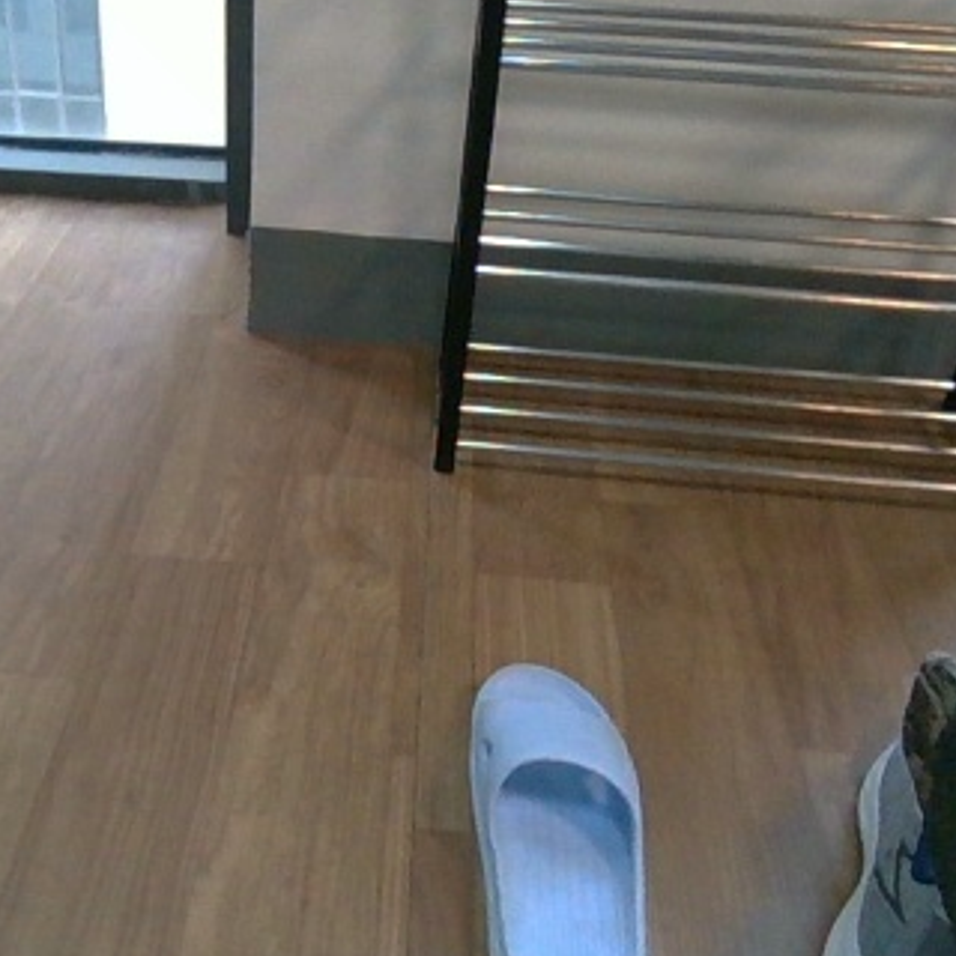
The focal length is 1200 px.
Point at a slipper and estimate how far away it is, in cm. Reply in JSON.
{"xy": [554, 778], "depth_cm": 68.3}
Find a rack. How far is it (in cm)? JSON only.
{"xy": [873, 434], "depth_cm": 103.3}
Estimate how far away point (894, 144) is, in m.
1.03
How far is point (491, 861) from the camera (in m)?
0.65
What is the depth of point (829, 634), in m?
0.83
